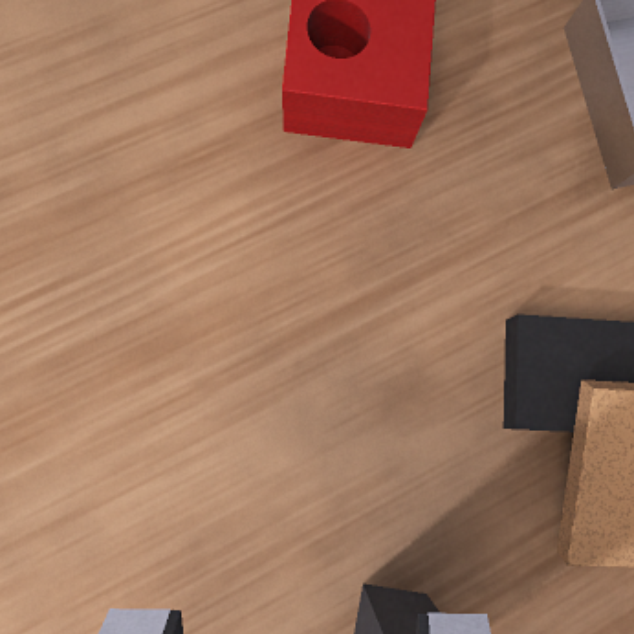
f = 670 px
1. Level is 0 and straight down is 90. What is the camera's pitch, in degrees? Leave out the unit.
82
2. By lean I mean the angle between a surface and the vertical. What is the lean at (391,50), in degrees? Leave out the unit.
90
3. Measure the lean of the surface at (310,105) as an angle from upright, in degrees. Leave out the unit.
0
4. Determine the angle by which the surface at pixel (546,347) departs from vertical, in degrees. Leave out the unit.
90
